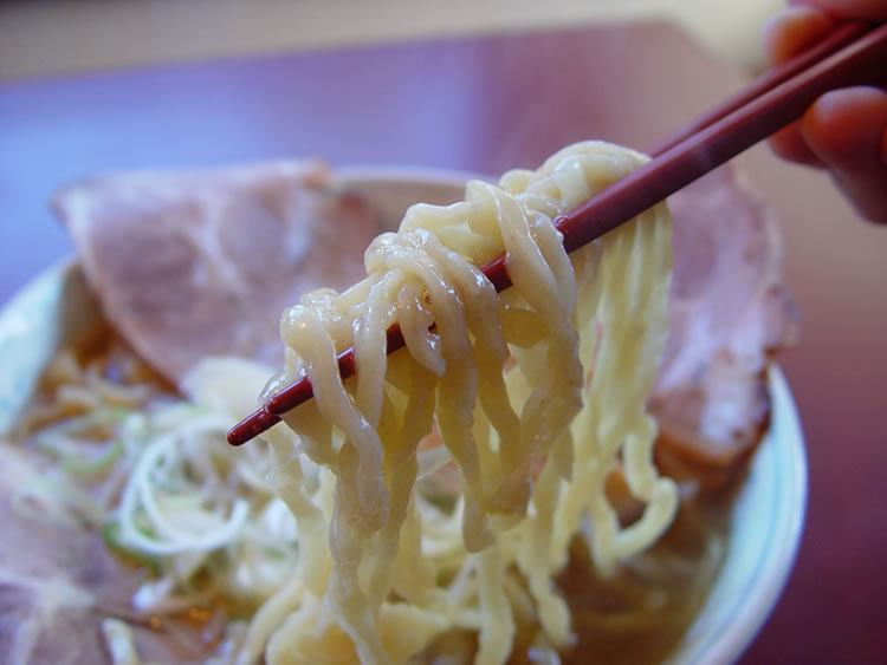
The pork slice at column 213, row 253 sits 0.273 meters from the camera.
